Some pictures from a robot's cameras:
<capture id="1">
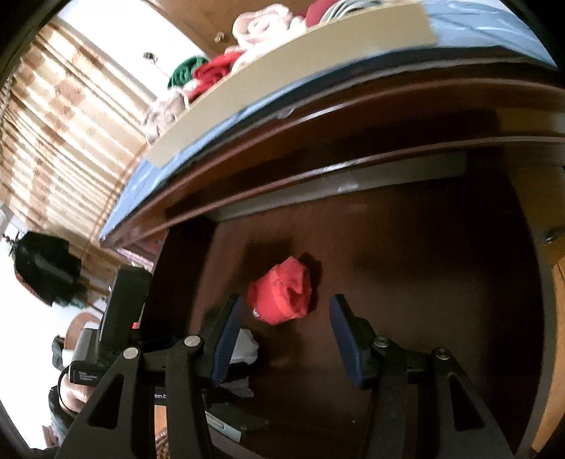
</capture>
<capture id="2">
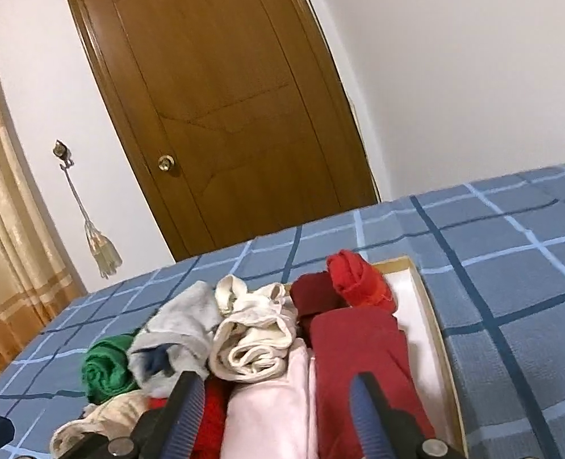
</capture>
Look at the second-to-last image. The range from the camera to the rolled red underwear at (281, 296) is 20 cm.
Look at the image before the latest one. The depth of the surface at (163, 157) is 21 cm.
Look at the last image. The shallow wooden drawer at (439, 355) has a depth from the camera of 22 cm.
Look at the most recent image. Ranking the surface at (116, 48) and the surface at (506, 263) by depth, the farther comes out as the surface at (116, 48).
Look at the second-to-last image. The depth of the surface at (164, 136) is 18 cm.
